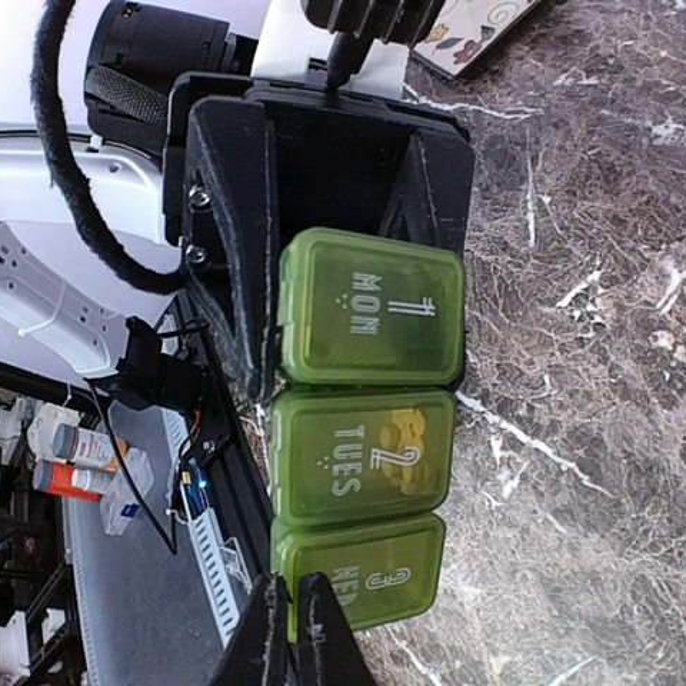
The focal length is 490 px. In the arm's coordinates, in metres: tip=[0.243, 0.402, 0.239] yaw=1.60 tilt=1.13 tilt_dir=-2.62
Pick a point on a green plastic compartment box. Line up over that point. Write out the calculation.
Green plastic compartment box: at (382, 568)
Where the gripper would land: (292, 592)
Gap right in the picture ≈ 0.010 m
Gap up in the picture ≈ 0.005 m
Picture right, in the arm's axes = (cos(yaw), sin(yaw)) = (cos(1.60), sin(1.60)) = (-0.029, 1.000)
Picture up, in the arm's axes = (-sin(yaw), cos(yaw)) = (-1.000, -0.029)
Move = gap right * picture right + gap up * picture up = 0.010 * (-0.029, 1.000) + 0.005 * (-1.000, -0.029) = (-0.005, 0.010) m
Target = tip + move = (0.243, 0.402) + (-0.005, 0.010) = (0.238, 0.412) m
Length of the move = sqrt((-0.005)^2 + 0.010^2) = 0.011 m
Lined up before the move (within 0.02 m)? 0.011 < 0.02, so yes
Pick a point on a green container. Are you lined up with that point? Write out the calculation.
Green container: at (369, 306)
Where the gripper would land: (292, 592)
Gap right in the picture ≈ 0.030 m
Gap up in the picture ≈ 0.053 m
Picture right, in the arm's axes = (cos(yaw), sin(yaw)) = (cos(1.60), sin(1.60)) = (-0.029, 1.000)
Picture up, in the arm's axes = (-sin(yaw), cos(yaw)) = (-1.000, -0.029)
Move = gap right * picture right + gap up * picture up = 0.030 * (-0.029, 1.000) + 0.053 * (-1.000, -0.029) = (-0.054, 0.028) m
Target = tip + move = (0.243, 0.402) + (-0.054, 0.028) = (0.189, 0.430) m
Length of the move = sqrt((-0.054)^2 + 0.028^2) = 0.061 m
Lined up (within 0.02 m)? 0.061 >= 0.02, so no
